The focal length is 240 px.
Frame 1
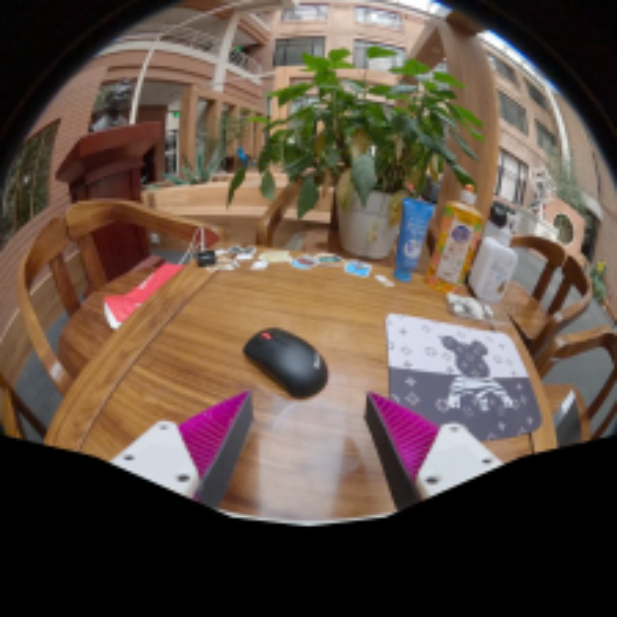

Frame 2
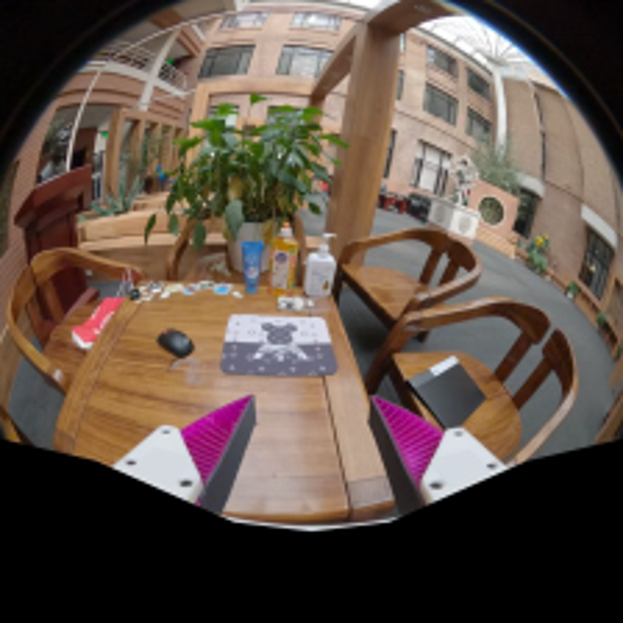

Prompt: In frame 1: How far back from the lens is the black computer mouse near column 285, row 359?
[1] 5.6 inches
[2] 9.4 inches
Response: 2

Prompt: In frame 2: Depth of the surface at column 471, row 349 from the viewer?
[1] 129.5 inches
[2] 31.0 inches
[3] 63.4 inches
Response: 3

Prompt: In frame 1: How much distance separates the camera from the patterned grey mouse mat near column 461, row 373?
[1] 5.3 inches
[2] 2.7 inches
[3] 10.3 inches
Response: 3

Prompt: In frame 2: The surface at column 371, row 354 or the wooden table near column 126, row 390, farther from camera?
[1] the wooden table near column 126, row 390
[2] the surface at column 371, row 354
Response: 2

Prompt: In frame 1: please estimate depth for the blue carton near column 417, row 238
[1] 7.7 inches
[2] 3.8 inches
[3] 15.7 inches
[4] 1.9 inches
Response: 3

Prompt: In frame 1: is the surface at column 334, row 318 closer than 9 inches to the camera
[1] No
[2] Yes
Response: 1

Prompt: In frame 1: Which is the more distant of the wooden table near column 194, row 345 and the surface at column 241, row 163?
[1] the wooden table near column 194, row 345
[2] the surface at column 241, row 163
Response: 2

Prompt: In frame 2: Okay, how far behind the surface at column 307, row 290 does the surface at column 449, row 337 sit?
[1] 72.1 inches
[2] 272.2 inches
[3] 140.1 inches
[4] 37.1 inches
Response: 4

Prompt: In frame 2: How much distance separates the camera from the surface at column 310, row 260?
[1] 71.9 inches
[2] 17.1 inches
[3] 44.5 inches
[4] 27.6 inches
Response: 4

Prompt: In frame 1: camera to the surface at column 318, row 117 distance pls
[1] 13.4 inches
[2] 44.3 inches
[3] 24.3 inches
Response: 3

